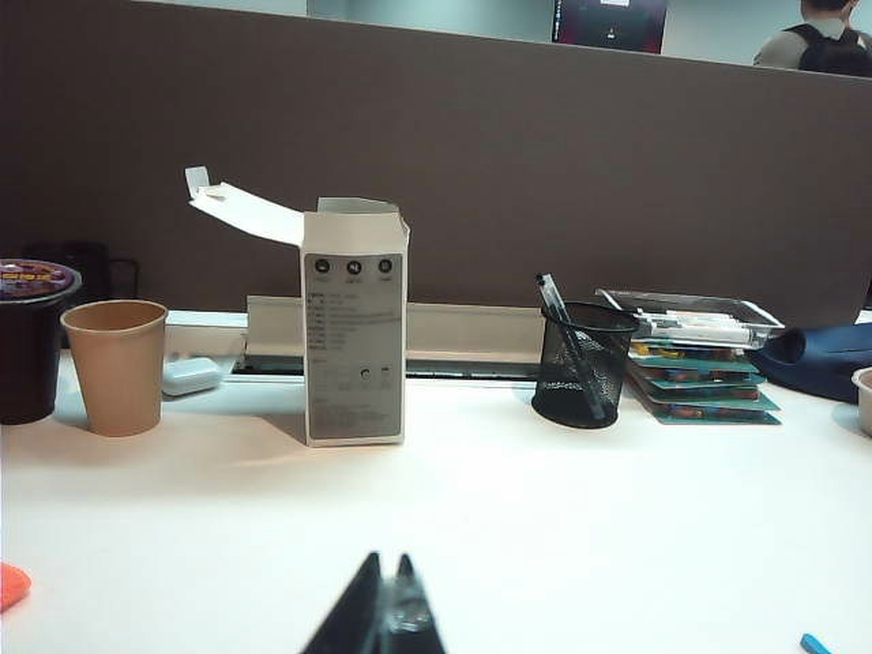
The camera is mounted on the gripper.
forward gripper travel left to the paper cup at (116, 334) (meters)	0.333
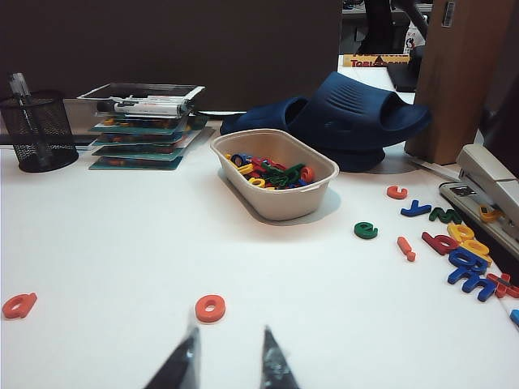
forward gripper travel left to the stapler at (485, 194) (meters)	0.282
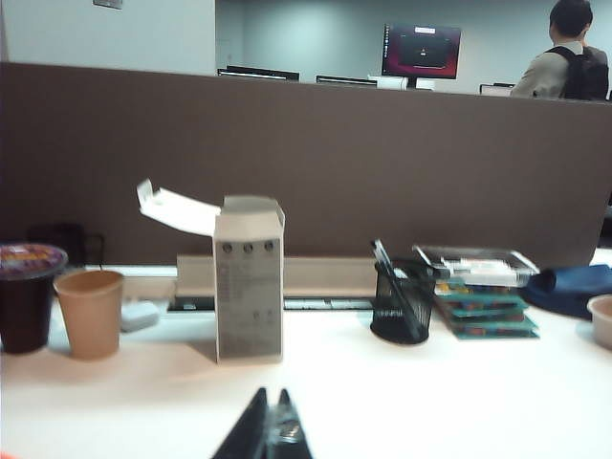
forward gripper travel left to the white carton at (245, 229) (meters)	0.351
